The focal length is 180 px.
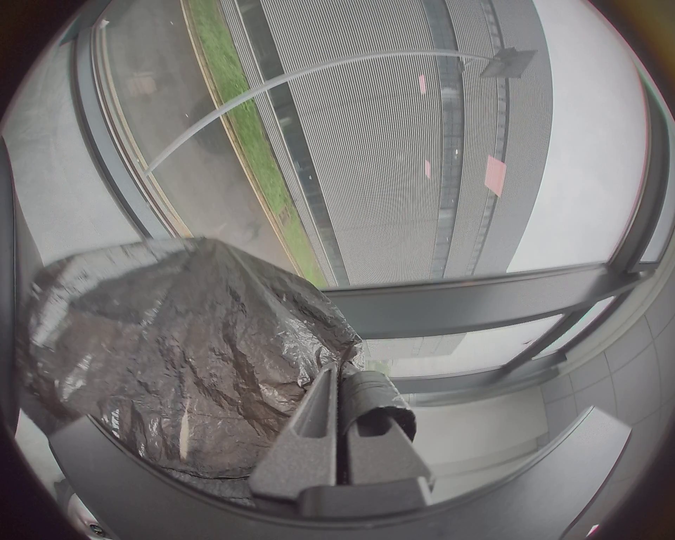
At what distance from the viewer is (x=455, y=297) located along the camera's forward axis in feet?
1.799

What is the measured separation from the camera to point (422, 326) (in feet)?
1.706

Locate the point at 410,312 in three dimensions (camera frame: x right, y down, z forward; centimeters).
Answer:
(23.2, 13.2, 55.9)

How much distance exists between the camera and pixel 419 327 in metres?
0.520

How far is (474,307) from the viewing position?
0.511 metres

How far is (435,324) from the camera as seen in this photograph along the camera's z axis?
20.25 inches

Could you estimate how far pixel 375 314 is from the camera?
0.580 metres

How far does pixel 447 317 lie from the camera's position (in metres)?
0.516

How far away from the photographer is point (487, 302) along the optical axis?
1.664ft

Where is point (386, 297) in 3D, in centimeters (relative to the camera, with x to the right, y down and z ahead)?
(16.3, 9.0, 60.6)

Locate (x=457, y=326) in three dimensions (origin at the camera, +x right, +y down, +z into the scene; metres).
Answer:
(0.371, 0.173, 0.493)

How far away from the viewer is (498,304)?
493mm
